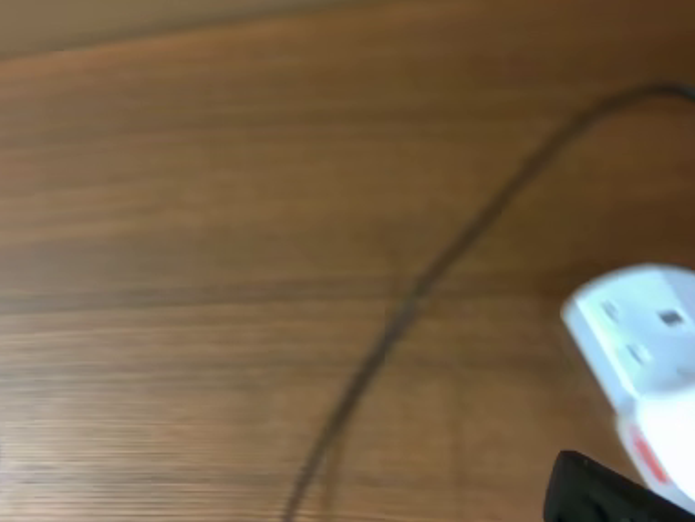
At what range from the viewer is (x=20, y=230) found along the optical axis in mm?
374

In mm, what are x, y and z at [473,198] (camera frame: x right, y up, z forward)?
(73, 37, 365)

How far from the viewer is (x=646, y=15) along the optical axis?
41.9 centimetres

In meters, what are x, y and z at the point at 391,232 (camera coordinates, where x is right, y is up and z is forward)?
(0.024, 0.017, 0.357)

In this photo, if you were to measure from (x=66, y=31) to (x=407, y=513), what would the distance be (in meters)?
0.421

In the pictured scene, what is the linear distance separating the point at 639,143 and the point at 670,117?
27mm

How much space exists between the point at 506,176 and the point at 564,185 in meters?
0.033

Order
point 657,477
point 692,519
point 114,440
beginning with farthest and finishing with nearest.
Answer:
point 114,440, point 657,477, point 692,519

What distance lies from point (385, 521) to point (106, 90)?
13.82 inches

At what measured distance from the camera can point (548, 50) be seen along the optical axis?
412 millimetres

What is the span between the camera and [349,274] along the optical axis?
0.346 meters

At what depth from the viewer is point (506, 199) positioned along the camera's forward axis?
36.3 centimetres

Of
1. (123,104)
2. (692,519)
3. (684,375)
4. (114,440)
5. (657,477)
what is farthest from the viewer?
(123,104)

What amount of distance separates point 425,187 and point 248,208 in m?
0.110

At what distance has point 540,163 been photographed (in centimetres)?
37.2

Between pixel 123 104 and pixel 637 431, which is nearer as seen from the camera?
pixel 637 431

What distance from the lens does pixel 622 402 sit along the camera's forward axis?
293 millimetres

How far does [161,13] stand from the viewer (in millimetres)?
436

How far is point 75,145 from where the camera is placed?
15.91 inches

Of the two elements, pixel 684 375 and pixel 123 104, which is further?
pixel 123 104

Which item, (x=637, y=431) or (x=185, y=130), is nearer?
(x=637, y=431)

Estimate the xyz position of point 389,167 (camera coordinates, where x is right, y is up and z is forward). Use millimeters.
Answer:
(25, 59, 378)

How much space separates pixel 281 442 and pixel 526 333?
140 mm
